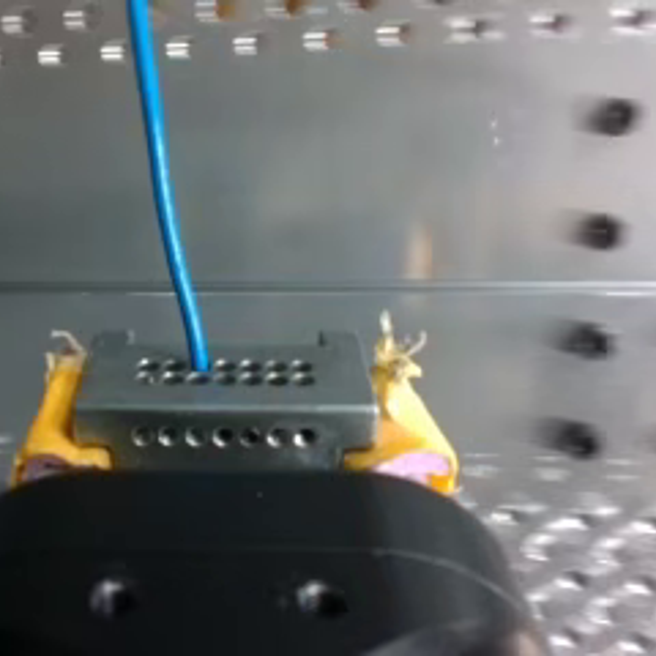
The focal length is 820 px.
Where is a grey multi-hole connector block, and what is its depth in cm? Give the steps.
Position in the image: (277, 411)
Opposite edges: (77, 399), (375, 403)
Size in the image = sqrt((375 - 77)^2 + (403 - 399)^2) = 298 px
Physical size: about 4.3 cm
Distance from the camera = focal length * physical size / size in the image = 820 * 4.3 / 298 = 11.8 cm
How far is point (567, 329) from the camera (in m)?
0.236
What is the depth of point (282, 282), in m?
0.250
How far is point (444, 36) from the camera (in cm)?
22.4
